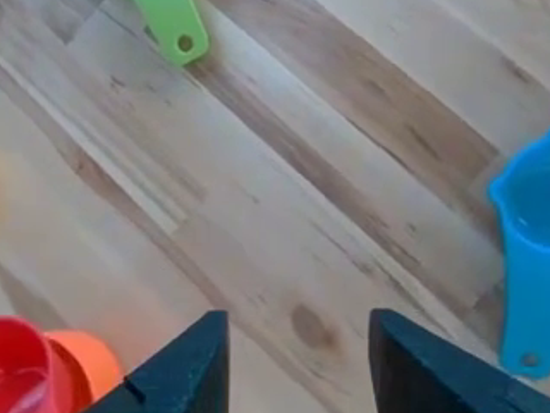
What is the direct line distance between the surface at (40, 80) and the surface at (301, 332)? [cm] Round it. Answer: 26
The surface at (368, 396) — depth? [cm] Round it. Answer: 33
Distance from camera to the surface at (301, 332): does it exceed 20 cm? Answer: yes
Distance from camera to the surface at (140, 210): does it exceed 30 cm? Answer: yes
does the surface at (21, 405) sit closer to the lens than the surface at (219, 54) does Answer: yes
